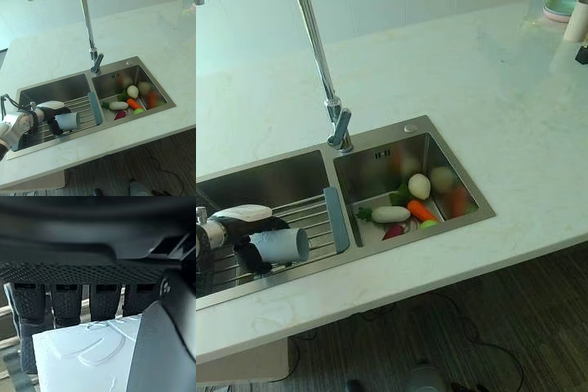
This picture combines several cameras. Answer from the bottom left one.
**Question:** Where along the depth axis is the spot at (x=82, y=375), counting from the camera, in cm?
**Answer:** 9.2 centimeters

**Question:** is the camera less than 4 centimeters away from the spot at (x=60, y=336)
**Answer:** nope

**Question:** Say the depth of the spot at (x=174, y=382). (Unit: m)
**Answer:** 0.066 meters

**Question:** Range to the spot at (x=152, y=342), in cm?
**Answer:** 7.6 centimeters

